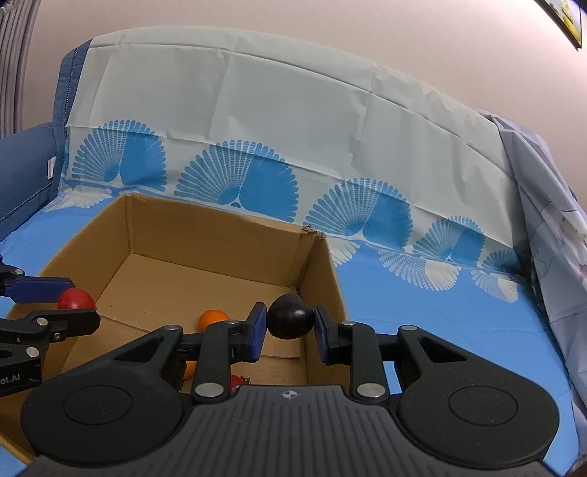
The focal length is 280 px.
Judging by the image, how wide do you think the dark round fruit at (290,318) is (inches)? 0.9 in
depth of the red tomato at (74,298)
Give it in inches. 5.3 in
